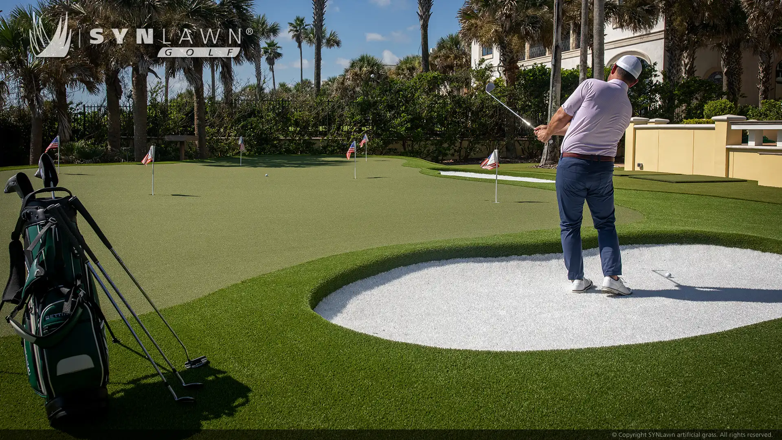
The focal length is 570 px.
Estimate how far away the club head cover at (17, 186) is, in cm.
296.1
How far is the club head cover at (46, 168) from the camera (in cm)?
301.4
